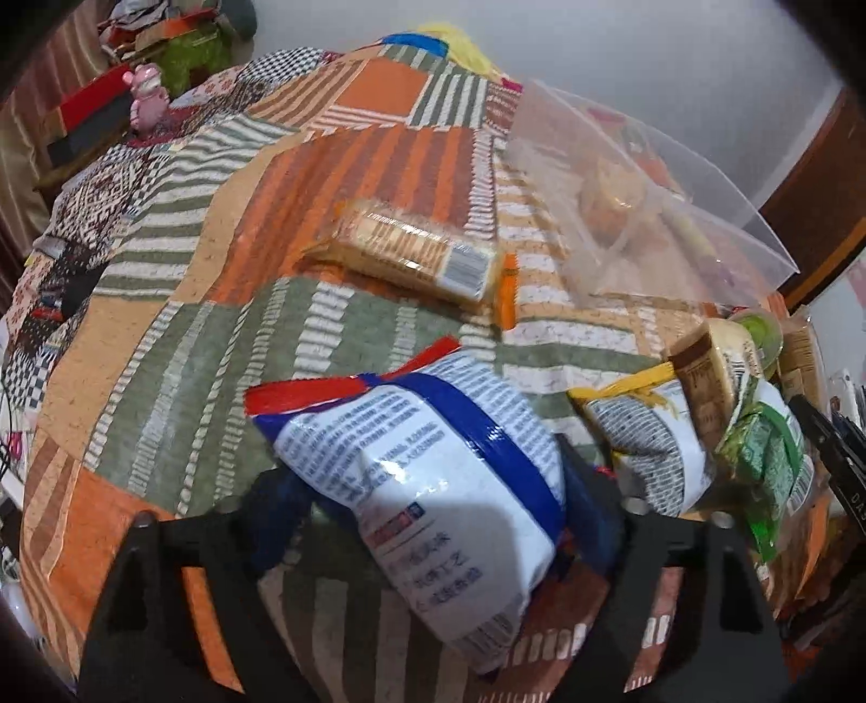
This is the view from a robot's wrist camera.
Query: Okay, and how long is the biscuit pack @ column 411, row 253? Report lengths in centimeters.
Result: around 8.3 cm
Query: what is distance of the patchwork cloth @ column 162, row 324 to the camera
Report lengths in centimeters.
Result: around 15.8 cm
Query: what depth is the biscuit pack @ column 411, row 253 at
Report lengths in centimeters.
Result: around 14.5 cm
